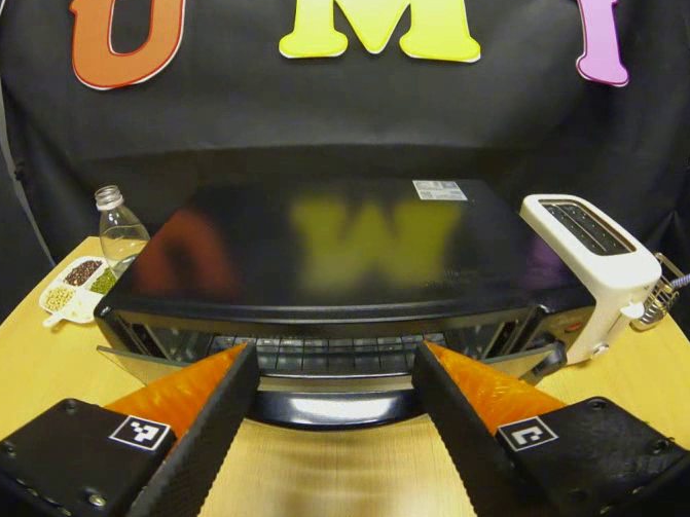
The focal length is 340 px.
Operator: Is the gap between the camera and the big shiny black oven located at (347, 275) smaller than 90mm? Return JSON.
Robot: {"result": false}
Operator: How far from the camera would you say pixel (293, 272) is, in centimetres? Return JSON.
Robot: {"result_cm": 18.8}
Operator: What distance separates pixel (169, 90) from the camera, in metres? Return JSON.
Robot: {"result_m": 0.420}
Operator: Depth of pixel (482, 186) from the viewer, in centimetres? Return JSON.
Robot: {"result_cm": 29.7}
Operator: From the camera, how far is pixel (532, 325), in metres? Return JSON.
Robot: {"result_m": 0.169}
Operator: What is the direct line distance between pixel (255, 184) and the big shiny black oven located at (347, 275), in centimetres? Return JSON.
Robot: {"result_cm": 16.9}
